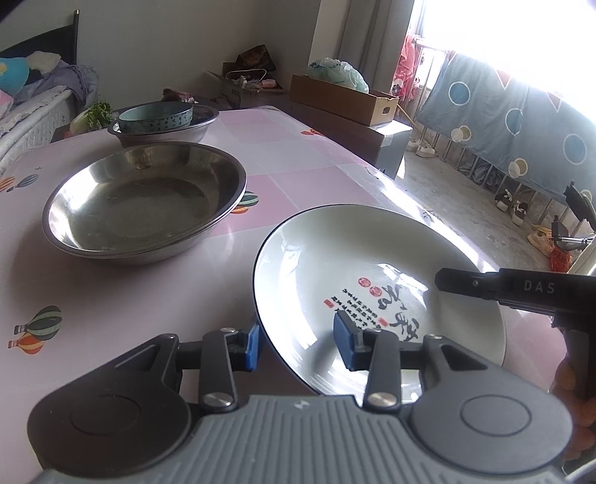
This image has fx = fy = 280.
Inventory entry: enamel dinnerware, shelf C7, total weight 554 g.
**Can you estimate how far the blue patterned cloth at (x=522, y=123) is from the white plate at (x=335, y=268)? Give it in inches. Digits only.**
89.4

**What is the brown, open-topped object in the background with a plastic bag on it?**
A cardboard box

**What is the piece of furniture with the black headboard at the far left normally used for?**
Sleeping

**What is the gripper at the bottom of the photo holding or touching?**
A white plate with printed writing

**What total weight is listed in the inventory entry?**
The listed total weight is 554 g.

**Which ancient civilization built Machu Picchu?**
Machu Picchu was built by the Inca civilization.

